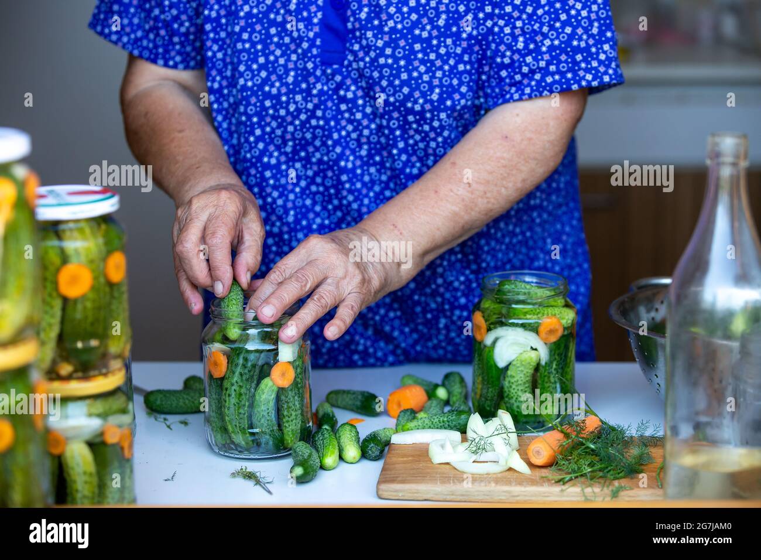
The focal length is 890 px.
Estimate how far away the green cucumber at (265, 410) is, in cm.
118.4
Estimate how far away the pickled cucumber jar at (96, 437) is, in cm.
81.0
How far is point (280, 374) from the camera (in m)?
1.168
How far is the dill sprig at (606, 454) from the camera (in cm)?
113.6
